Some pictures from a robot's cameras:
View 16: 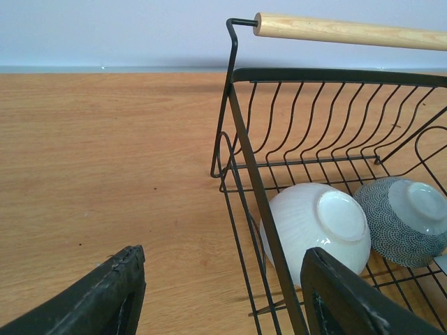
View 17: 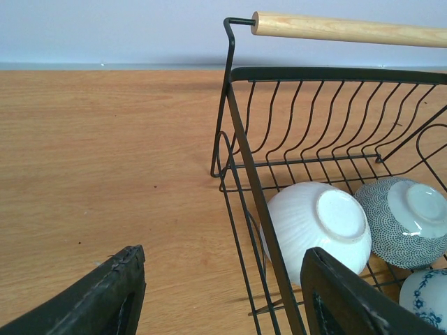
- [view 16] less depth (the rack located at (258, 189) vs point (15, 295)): the rack located at (258, 189)
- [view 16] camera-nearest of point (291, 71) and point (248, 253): point (291, 71)
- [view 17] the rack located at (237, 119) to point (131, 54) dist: 33 cm
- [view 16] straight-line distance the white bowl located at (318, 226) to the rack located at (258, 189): 10 cm
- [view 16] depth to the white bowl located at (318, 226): 25 cm
